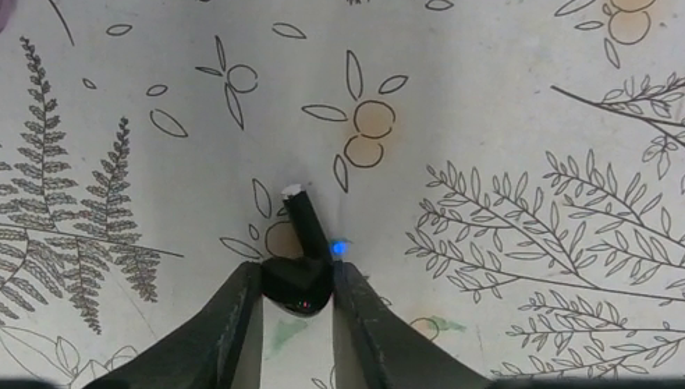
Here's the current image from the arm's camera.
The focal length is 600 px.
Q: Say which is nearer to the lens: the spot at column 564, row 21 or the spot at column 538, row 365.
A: the spot at column 564, row 21
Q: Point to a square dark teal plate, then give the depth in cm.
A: I can't tell, because I don't see any square dark teal plate.
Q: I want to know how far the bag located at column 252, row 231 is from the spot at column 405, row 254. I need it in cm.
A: I don't see the bag anywhere in the frame.
